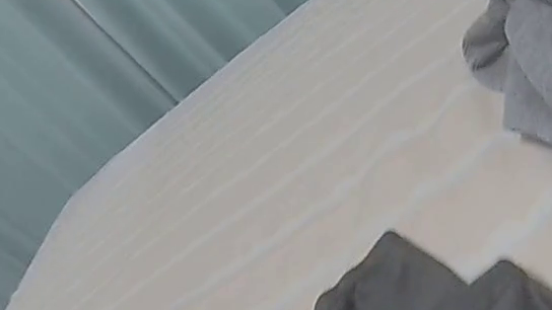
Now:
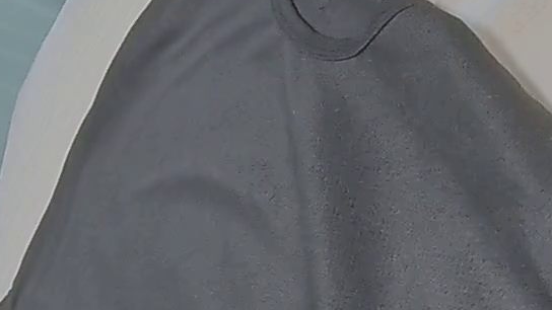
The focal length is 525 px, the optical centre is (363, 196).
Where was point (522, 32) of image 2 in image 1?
out of view
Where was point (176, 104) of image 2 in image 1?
out of view
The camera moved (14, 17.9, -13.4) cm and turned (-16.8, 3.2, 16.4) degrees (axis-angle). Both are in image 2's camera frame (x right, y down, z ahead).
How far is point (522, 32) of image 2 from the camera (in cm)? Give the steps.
Same point in image 1: out of view, so can't triangulate
Depth: about 16.2 cm
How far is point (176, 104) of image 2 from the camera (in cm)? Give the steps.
Same point in image 1: out of view, so can't triangulate
Depth: about 33.2 cm
